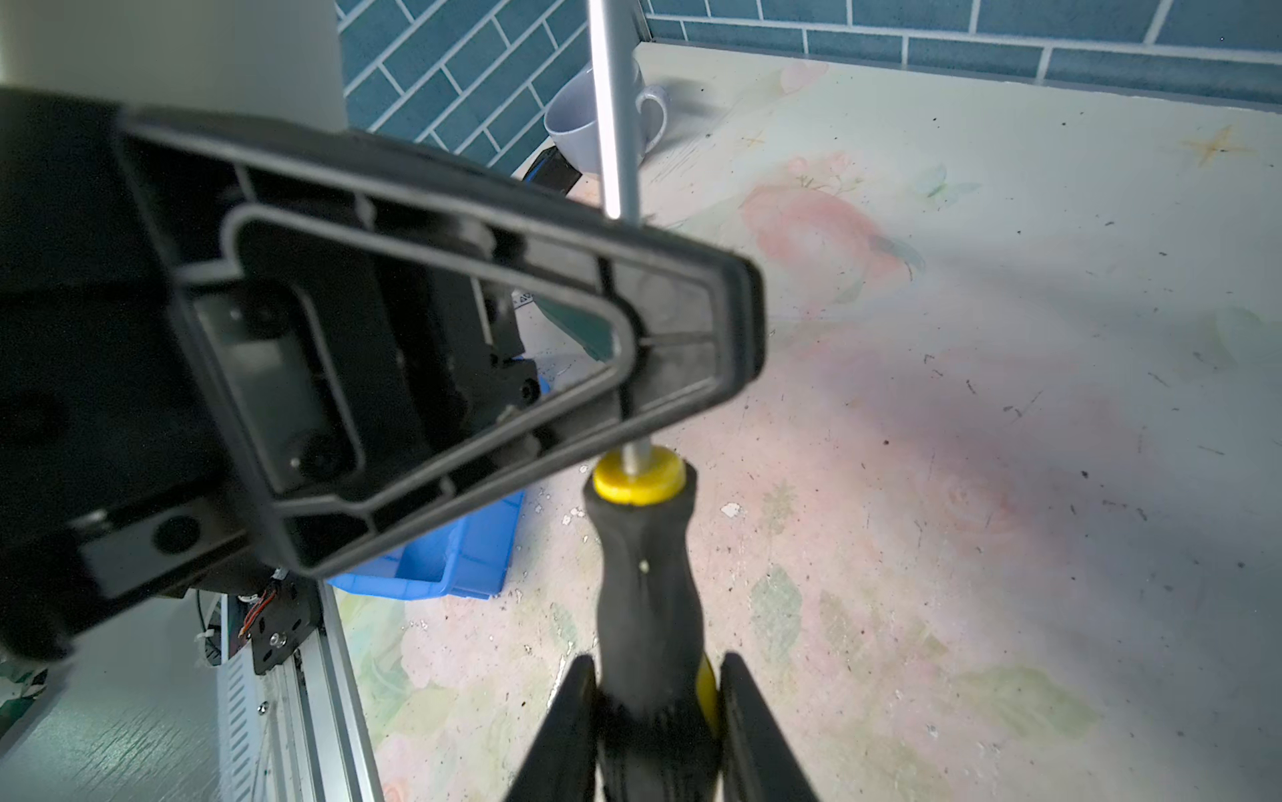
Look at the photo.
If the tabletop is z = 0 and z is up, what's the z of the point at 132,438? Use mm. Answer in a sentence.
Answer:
Measured up from the tabletop, the point at 132,438 is at 272 mm.
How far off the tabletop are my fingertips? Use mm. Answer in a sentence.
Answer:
To bring its tips level with the tabletop, the hand must descend 199 mm.
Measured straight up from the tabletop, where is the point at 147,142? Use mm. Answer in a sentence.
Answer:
Measured up from the tabletop, the point at 147,142 is at 291 mm.
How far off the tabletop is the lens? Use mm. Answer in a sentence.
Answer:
The camera is 298 mm above the tabletop.
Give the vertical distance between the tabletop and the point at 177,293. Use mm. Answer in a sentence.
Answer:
Measured up from the tabletop, the point at 177,293 is at 280 mm.
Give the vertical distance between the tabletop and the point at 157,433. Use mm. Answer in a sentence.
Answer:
Relative to the tabletop, the height of the point at 157,433 is 270 mm.
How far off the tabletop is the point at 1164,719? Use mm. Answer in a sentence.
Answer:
Relative to the tabletop, the height of the point at 1164,719 is 0 mm.
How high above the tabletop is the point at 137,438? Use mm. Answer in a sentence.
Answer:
Relative to the tabletop, the height of the point at 137,438 is 272 mm.
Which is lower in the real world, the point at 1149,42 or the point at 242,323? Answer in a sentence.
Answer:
The one that's lower is the point at 1149,42.
